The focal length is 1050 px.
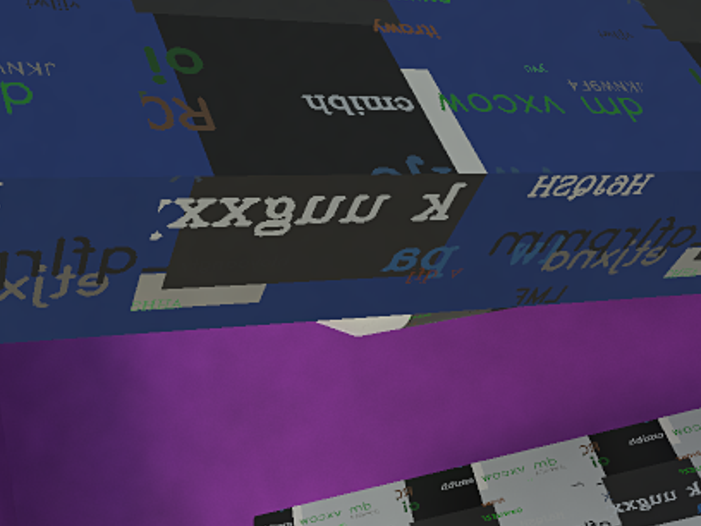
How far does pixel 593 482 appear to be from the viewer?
15.12 inches

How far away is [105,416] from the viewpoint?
19.07 inches

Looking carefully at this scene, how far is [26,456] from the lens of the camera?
0.482 metres

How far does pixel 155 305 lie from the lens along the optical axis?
24.4 cm

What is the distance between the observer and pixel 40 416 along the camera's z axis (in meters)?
0.488

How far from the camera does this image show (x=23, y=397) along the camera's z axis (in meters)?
0.492

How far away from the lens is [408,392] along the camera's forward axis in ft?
1.553

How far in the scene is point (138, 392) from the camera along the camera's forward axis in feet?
1.596
